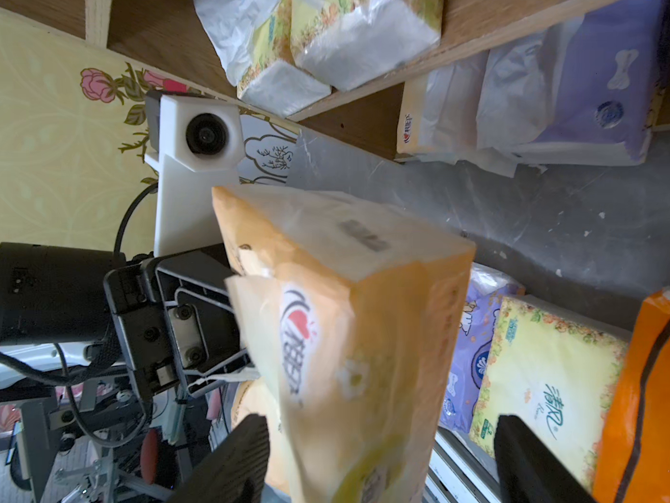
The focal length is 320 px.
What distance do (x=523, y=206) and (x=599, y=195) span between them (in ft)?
0.206

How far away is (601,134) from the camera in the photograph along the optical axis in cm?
18.5

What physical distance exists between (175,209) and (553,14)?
207 millimetres

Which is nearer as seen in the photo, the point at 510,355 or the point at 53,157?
the point at 510,355

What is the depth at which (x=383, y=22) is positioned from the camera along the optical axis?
16.9cm

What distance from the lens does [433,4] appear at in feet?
0.550

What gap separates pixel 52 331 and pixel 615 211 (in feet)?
1.299

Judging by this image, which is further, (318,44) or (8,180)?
(8,180)

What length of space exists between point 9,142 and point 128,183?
0.490ft

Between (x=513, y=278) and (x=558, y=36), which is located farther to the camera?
(x=513, y=278)

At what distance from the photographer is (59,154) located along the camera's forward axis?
0.586 metres

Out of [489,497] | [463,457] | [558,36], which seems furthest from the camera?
[463,457]

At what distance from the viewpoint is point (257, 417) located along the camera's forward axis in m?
0.101

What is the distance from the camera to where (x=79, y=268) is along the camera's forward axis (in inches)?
8.66

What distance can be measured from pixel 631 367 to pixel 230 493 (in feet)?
0.711

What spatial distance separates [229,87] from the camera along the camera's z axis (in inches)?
12.16

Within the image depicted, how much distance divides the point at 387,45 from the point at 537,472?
0.195 metres

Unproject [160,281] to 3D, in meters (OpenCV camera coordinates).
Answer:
(-0.084, 0.014, 0.173)

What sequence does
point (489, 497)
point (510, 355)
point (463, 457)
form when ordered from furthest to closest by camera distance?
point (463, 457) → point (489, 497) → point (510, 355)

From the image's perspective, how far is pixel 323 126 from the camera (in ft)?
1.206

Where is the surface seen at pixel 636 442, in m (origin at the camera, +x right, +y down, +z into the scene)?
(0.166, 0.098, 0.161)

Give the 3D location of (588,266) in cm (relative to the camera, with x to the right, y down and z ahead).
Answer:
(21.1, 1.2, 24.6)

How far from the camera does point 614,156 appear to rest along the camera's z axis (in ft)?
0.650
